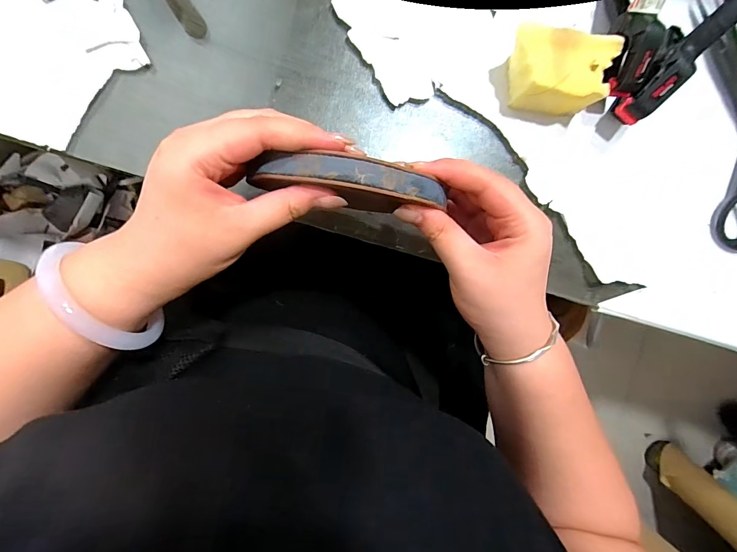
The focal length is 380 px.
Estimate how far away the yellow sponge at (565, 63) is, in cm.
31.8
